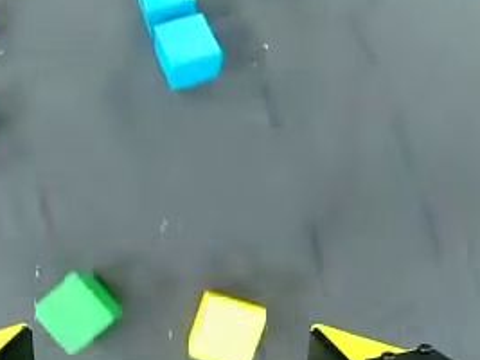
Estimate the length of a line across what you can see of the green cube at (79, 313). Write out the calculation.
True size ≈ 3.0 cm
Endpoints: (56, 287), (98, 335)
Size in pixels = √((98 - 56)² + (335 - 287)²) = 64 px
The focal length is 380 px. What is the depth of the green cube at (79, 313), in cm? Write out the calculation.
Depth = focal length × true size / size in pixels = 380 × 3.0 / 64 = 17.8 cm
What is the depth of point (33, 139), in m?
0.22
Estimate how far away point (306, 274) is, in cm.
20.1
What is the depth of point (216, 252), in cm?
20.4
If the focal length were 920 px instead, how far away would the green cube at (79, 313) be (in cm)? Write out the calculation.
Depth = focal length × true size / size in pixels = 920 × 3.0 / 64 = 43.1 cm
